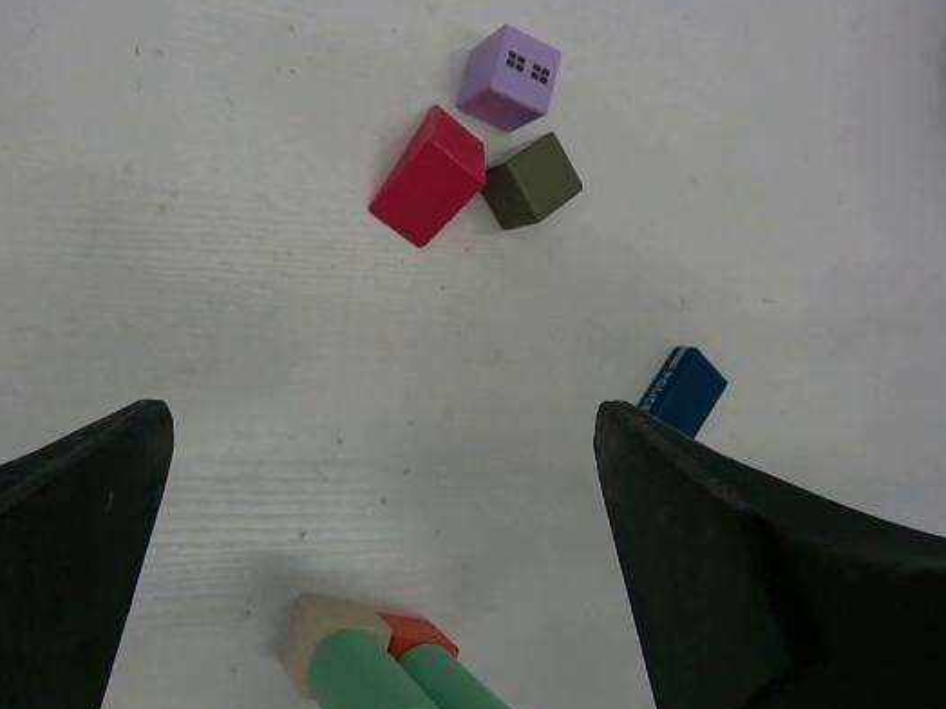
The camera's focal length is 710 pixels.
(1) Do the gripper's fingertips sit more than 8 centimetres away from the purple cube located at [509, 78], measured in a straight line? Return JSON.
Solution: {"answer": true}
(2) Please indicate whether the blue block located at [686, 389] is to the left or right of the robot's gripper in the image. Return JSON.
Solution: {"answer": "right"}
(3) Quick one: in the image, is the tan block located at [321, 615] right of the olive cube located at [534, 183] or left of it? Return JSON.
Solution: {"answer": "left"}
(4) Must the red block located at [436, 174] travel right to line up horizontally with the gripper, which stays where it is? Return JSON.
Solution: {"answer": false}
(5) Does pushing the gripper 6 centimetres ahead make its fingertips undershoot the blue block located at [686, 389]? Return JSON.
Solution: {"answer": true}
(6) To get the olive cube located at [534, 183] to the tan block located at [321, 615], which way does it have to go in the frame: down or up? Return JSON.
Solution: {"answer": "down"}
